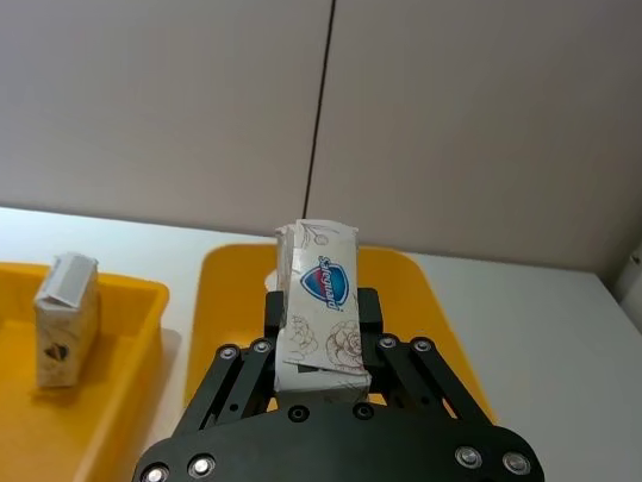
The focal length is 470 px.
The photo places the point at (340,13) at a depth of 0.42 m.
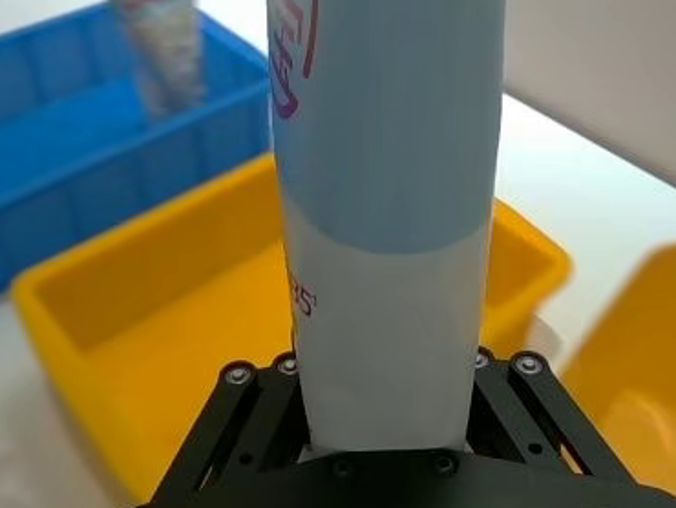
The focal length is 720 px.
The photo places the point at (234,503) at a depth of 0.12 m.
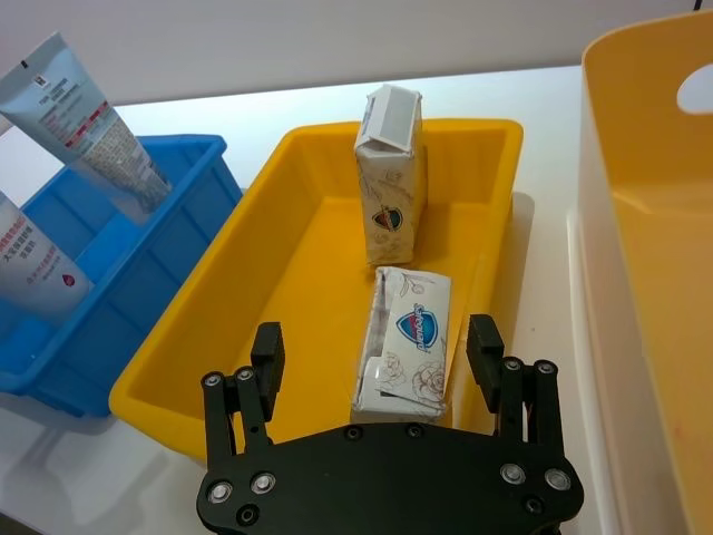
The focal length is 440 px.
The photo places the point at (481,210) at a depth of 0.32 m.
